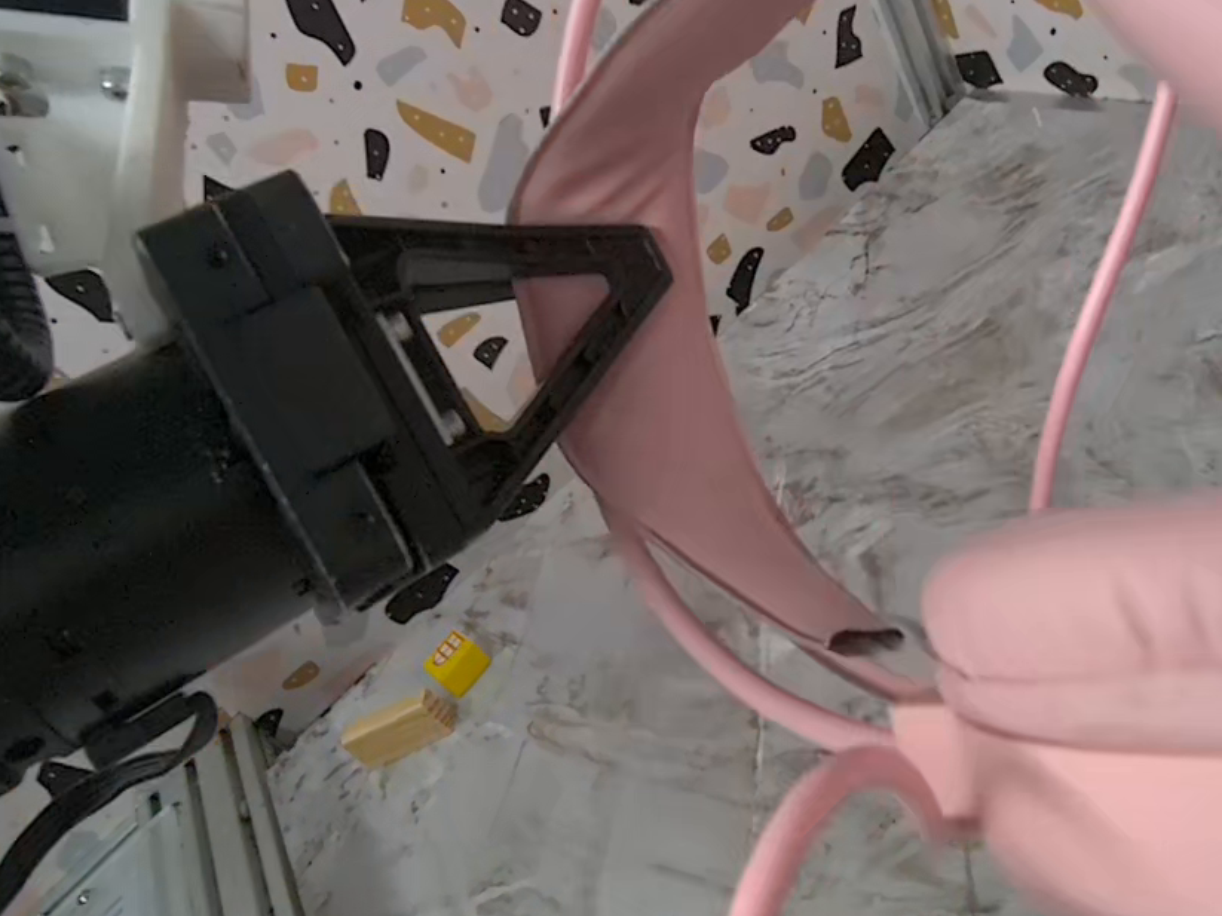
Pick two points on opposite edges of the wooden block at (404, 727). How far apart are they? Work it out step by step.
Real span ≈ 6.8 cm
Opposite edges: (351, 754), (452, 704)
Span in pixels = √((452 − 351)² + (754 − 704)²) = 113 px
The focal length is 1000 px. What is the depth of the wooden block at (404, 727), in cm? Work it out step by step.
Depth = focal length × real span / span in pixels = 1000 × 6.8 / 113 = 60.2 cm
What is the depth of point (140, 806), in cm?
69.7
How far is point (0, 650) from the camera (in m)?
0.16
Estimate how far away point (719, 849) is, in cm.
45.6
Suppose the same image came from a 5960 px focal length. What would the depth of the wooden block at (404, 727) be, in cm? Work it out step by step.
Depth = focal length × real span / span in pixels = 5960 × 6.8 / 113 = 358.7 cm
